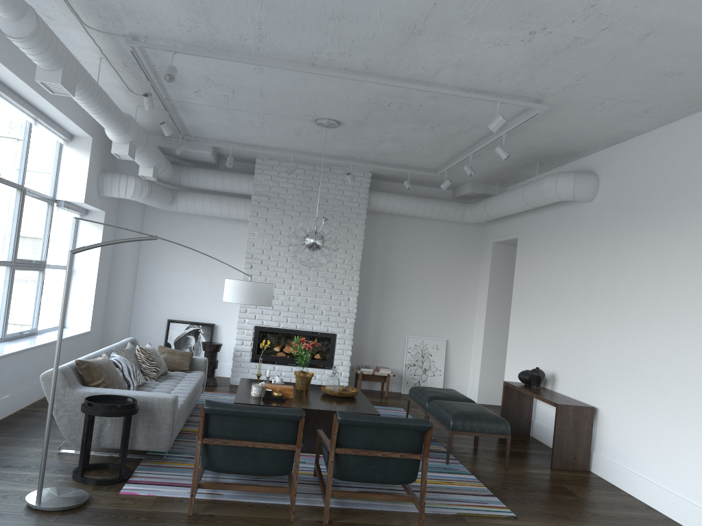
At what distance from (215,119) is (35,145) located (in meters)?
29.2

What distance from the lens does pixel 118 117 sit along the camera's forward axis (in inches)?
219

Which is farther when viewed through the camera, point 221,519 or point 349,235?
point 349,235

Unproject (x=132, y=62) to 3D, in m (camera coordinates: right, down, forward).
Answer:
(-1.88, -1.72, 5.22)

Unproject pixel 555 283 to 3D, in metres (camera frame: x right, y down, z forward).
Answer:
(2.37, 0.24, 7.04)

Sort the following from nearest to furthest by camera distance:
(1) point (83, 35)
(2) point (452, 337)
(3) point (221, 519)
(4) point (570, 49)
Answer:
(3) point (221, 519)
(4) point (570, 49)
(1) point (83, 35)
(2) point (452, 337)

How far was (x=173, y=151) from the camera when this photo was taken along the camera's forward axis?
8.22m

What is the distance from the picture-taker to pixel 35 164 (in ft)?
104

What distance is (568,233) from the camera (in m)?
6.87

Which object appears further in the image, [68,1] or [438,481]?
[438,481]

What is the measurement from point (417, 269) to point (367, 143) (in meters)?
2.88

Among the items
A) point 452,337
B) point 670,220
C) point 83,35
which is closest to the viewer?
point 83,35

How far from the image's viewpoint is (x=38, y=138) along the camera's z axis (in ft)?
104

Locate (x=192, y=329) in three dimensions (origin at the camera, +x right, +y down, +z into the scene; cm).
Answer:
(-232, 97, 892)

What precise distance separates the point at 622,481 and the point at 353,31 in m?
4.39

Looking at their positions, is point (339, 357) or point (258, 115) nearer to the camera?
point (258, 115)

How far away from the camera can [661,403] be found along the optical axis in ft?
16.3

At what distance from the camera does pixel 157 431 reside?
452 cm

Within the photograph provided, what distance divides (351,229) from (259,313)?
1.77m

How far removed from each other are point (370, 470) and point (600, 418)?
2.89 meters

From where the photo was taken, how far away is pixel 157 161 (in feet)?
24.1

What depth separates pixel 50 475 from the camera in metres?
4.16

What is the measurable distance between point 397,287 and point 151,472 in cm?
558
